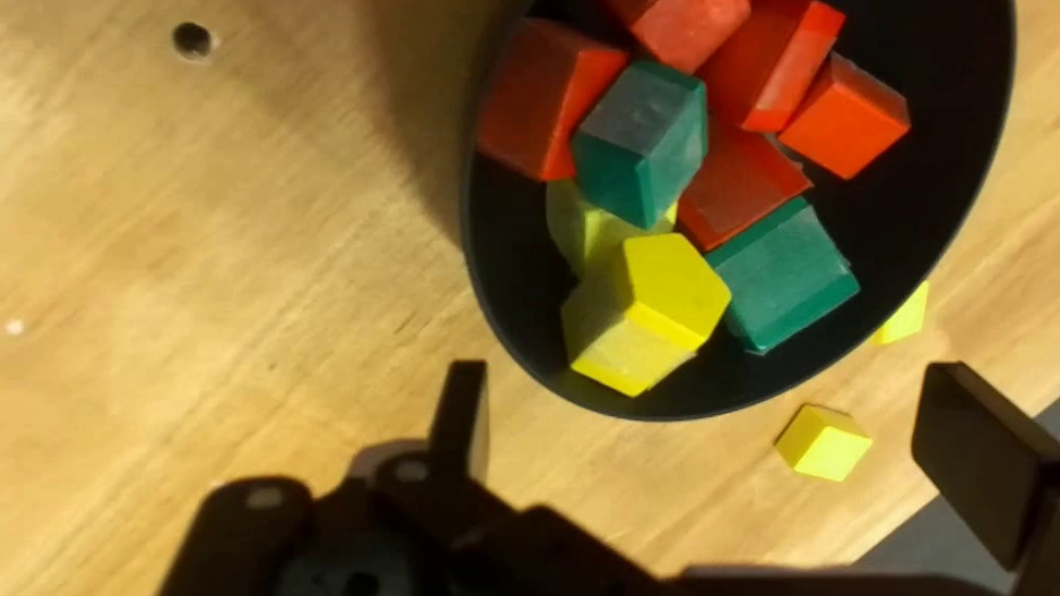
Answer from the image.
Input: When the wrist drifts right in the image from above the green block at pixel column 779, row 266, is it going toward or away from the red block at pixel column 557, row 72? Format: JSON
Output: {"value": "away from"}
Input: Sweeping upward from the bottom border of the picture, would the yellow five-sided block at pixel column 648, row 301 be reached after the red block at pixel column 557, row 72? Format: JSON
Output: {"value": "no"}
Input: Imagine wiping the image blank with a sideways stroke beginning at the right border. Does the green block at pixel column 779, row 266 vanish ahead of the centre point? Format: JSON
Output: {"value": "yes"}
